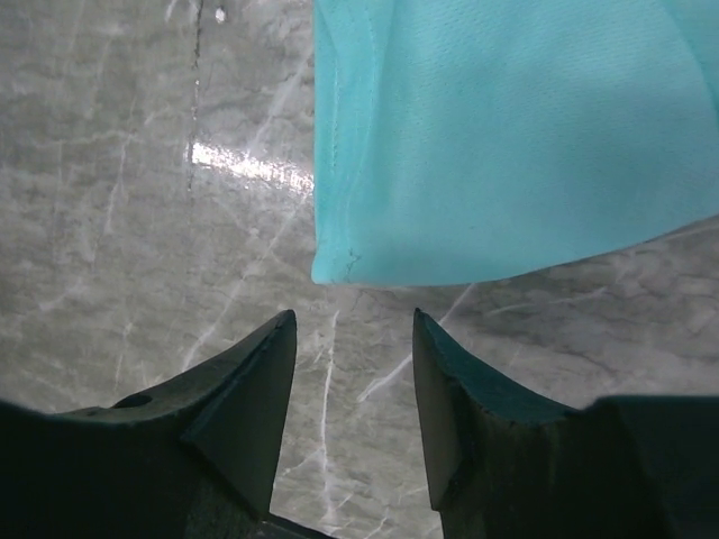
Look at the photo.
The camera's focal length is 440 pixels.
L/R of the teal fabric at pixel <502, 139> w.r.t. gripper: right
